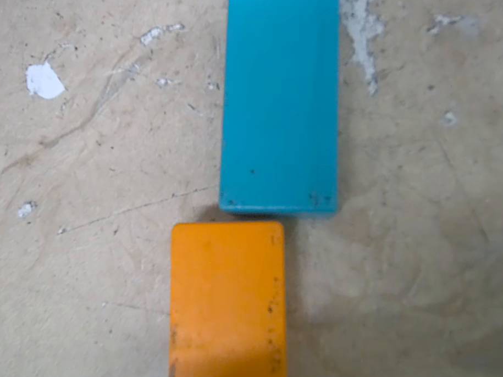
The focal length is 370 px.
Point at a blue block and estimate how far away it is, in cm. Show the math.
Position in the image: (281, 51)
Opposite edges: (226, 48), (338, 49)
Apparent size = √((338 − 226)² + (49 − 48)²) = 112 px
Physical size ≈ 2.8 cm
Depth = focal length × physical size ÷ apparent size = 370 × 2.8 ÷ 112 = 9.2 cm
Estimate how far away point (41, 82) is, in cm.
13.2
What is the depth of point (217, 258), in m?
0.093
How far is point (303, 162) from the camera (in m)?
0.091
